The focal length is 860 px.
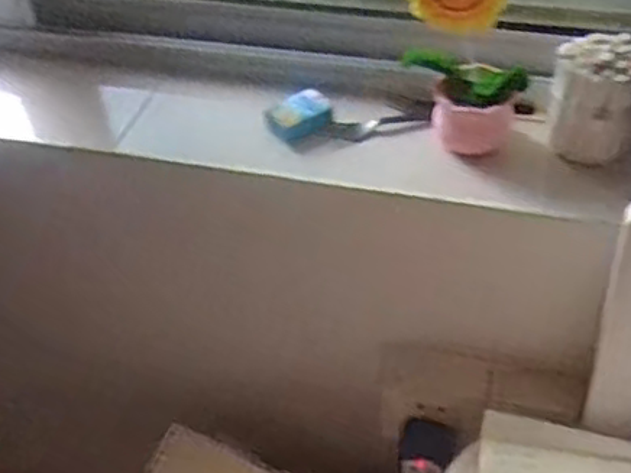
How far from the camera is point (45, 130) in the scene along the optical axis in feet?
2.724

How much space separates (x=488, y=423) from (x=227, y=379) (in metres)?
0.269

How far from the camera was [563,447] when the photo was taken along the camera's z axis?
608 mm

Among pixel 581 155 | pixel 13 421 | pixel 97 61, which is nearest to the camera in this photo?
pixel 581 155

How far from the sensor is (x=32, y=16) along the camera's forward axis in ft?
2.476

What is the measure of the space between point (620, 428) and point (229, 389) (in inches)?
13.57

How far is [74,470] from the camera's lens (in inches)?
30.98

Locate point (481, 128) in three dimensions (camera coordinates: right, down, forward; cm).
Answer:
(12.0, -7.9, 61.9)

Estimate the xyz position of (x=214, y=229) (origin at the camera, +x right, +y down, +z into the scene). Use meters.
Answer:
(-0.087, -0.006, 0.756)

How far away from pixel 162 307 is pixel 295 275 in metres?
0.120

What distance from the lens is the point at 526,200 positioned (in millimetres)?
657

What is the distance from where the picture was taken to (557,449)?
0.607 meters

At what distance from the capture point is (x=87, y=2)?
776 mm

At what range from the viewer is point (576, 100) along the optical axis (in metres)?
0.572

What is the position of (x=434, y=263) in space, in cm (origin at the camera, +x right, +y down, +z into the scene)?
(10.1, 2.3, 73.0)

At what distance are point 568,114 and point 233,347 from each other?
0.372 meters

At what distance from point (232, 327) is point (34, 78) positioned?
29.7 cm

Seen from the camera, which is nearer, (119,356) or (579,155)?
(579,155)

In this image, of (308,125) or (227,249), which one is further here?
(227,249)

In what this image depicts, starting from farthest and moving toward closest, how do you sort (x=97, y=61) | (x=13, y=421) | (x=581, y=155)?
(x=97, y=61) → (x=13, y=421) → (x=581, y=155)

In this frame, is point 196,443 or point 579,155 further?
point 196,443

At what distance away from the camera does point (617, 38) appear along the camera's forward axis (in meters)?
0.575

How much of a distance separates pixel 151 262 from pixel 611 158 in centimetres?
38.9
